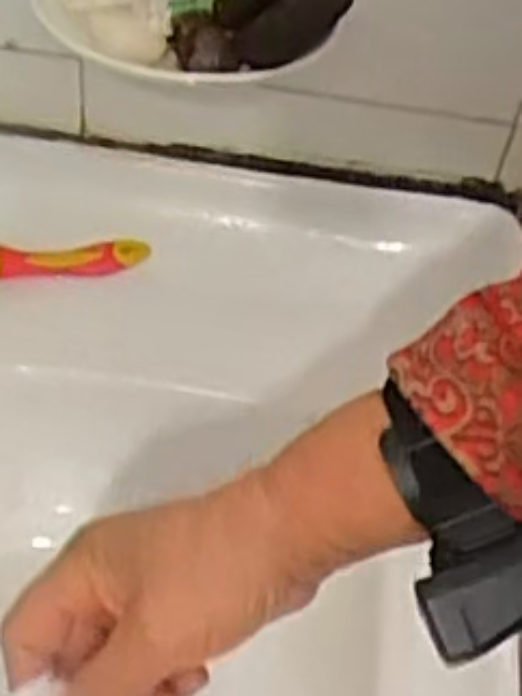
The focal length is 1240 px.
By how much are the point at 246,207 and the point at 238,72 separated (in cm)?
16.9

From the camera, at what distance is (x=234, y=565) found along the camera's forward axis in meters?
0.430

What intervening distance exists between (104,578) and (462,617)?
0.128 m

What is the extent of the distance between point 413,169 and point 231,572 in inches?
14.88

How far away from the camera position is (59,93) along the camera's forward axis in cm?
72.4

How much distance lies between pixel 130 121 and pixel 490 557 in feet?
1.309

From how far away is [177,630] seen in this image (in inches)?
16.80

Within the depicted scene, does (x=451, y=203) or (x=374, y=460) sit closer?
(x=374, y=460)

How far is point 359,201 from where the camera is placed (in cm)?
74.7

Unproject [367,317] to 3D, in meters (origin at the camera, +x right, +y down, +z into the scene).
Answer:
(0.062, -0.018, 0.725)

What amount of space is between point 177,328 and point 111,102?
0.454ft

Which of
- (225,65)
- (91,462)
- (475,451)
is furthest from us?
(91,462)

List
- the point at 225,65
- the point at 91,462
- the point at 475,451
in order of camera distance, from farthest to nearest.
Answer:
the point at 91,462 > the point at 225,65 > the point at 475,451

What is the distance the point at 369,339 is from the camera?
2.376ft

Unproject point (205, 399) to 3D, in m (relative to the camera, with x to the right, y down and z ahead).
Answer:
(-0.032, 0.030, 0.718)

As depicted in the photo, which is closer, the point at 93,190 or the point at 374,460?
the point at 374,460

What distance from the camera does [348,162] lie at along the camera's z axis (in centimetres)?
74.7

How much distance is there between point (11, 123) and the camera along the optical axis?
0.745 meters

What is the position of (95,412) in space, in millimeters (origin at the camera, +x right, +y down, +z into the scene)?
(-95, 37, 712)

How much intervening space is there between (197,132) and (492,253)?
189mm

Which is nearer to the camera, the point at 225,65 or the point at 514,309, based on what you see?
the point at 514,309

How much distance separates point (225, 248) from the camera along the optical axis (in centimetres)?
73.5

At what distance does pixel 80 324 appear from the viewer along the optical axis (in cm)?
71.8
